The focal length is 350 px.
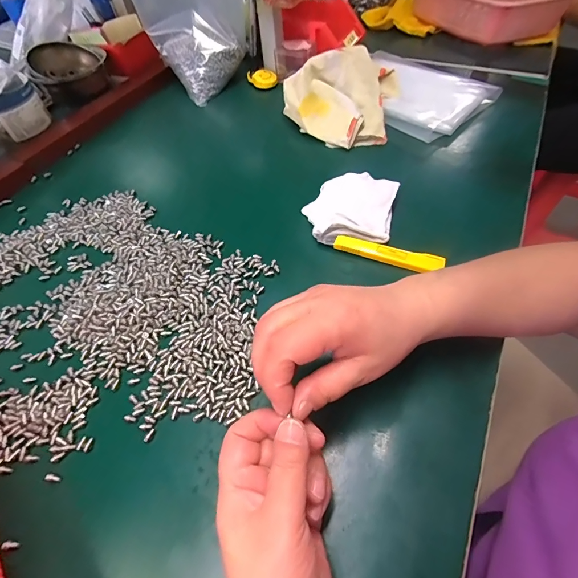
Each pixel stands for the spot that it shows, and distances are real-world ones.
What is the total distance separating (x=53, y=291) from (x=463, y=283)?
394mm

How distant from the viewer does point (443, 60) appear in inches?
24.85

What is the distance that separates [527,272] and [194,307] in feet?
0.982

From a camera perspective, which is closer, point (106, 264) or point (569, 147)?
point (106, 264)

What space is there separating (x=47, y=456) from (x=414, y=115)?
0.579 meters

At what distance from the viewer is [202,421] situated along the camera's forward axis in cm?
28.7

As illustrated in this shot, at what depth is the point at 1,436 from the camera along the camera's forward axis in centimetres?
29.1

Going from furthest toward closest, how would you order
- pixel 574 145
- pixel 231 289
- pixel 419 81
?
pixel 574 145 → pixel 419 81 → pixel 231 289

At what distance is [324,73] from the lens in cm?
50.2

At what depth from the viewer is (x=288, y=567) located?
17.0 cm

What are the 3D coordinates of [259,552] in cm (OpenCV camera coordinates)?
(-1.4, 12.7, 17.6)

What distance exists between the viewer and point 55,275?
1.269ft

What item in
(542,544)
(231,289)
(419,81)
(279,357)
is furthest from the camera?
(419,81)

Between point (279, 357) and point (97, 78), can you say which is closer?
point (279, 357)

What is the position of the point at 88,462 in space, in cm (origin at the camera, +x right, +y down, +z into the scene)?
(-15.4, 13.2, 28.0)

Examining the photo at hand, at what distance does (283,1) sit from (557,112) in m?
0.788

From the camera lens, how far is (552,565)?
21.3cm

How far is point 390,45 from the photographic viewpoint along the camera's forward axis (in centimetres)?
70.1

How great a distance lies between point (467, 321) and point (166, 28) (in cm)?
64.6

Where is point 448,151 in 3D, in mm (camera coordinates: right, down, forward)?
(228, -197, 479)

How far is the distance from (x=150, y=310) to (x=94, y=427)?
0.106 meters

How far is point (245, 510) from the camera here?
0.196 m

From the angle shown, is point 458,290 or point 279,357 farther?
point 458,290
